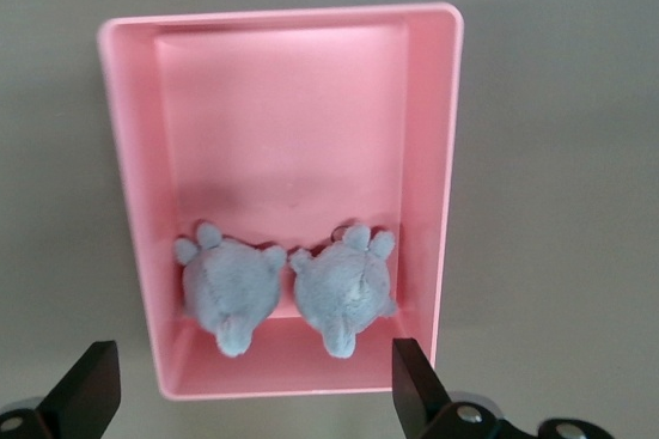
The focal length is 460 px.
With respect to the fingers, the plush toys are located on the right.
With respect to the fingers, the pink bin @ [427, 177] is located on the right.
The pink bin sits 38 centimetres from the camera.
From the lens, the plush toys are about 41 centimetres away.
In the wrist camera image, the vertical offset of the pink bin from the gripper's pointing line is 4 centimetres up.
